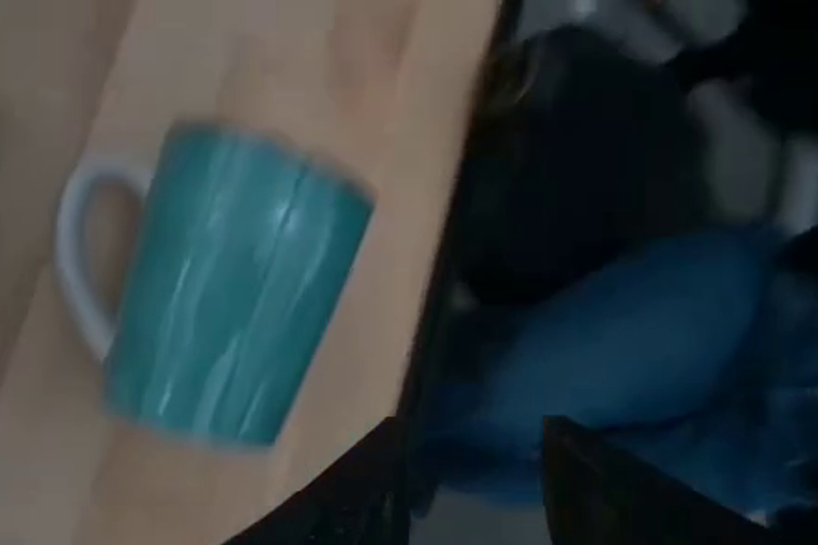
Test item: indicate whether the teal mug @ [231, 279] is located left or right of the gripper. left
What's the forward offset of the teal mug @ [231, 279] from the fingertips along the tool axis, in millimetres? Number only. 132
